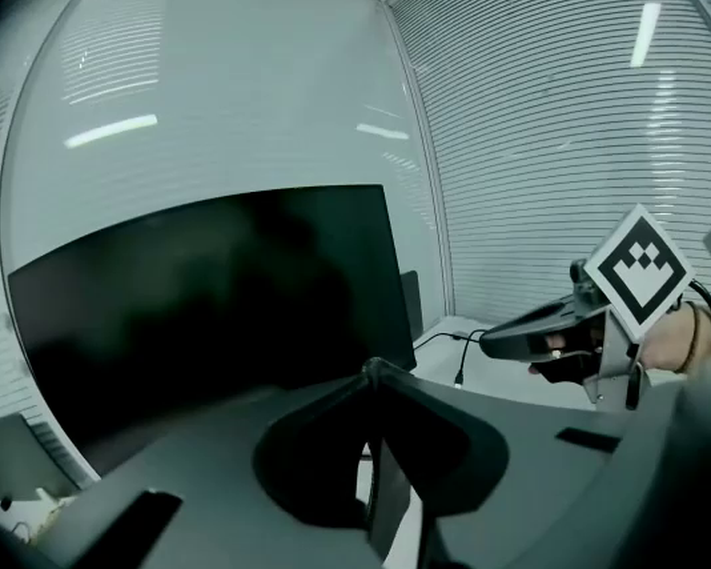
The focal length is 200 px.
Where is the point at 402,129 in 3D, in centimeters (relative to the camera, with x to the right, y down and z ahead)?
(15.7, -55.1, 58.9)

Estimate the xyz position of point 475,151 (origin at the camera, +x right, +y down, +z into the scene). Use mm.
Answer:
(404, -460, 534)

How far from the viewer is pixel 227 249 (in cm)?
20.8

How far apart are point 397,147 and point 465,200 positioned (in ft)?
1.011

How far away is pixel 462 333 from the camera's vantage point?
62.7 centimetres

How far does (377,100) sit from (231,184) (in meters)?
0.544

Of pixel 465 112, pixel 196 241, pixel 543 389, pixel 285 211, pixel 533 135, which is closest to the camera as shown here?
pixel 196 241

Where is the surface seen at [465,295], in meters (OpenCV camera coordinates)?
(0.445, 0.046, 0.742)

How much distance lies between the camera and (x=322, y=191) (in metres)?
0.262

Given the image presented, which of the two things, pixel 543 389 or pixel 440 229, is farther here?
pixel 440 229

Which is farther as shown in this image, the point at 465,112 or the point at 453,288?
the point at 453,288

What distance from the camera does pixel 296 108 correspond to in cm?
38.2

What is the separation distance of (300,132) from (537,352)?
22.68 inches

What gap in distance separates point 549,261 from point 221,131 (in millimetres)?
913

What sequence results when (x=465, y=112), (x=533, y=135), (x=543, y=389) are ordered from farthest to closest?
(x=465, y=112)
(x=533, y=135)
(x=543, y=389)

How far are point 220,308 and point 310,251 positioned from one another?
129mm

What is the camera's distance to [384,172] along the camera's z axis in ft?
1.822

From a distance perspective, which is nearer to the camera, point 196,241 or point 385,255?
point 196,241

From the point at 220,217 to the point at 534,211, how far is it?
0.755 meters

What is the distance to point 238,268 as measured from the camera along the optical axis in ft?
0.708

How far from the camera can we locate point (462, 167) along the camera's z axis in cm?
59.2

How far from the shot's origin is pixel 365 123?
499 millimetres

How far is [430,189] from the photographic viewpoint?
69.2 cm
